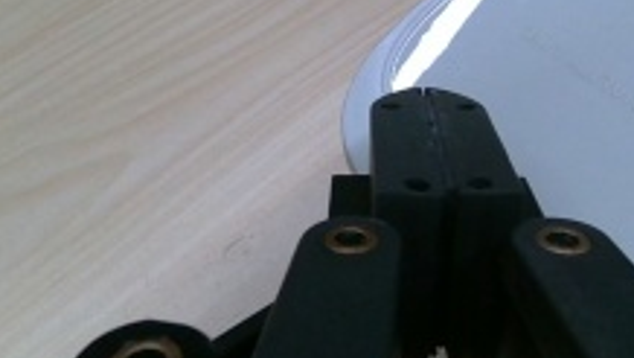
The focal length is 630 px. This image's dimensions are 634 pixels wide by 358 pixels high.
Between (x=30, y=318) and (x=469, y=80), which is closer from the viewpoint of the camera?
(x=469, y=80)

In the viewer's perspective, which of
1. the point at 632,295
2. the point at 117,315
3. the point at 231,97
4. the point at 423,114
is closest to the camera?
the point at 632,295

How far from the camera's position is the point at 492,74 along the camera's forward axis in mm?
127

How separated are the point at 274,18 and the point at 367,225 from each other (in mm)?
233

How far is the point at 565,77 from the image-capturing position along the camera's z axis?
0.395 feet

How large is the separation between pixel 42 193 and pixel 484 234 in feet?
0.689

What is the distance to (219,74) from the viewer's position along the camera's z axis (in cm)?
27.9

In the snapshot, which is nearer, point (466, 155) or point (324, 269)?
point (324, 269)

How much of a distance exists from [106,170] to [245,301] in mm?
80

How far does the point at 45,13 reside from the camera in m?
0.303

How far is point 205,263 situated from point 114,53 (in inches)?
4.44

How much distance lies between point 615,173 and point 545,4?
0.145ft

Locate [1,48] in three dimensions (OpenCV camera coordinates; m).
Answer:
(-0.139, -0.059, 0.292)

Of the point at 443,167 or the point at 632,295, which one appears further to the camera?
the point at 443,167

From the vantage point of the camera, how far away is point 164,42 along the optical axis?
29.1cm

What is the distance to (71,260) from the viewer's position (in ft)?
0.776

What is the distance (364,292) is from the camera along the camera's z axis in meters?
0.068

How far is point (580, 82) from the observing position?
0.389ft

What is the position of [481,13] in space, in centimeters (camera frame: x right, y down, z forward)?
(3.6, -3.6, 13.4)

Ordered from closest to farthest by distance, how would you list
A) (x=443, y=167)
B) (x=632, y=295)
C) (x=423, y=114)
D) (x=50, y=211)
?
(x=632, y=295)
(x=443, y=167)
(x=423, y=114)
(x=50, y=211)

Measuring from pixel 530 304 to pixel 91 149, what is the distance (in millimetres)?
224

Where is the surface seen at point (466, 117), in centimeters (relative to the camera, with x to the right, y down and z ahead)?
(2.6, -1.1, 10.6)

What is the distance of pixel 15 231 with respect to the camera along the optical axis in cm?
24.3
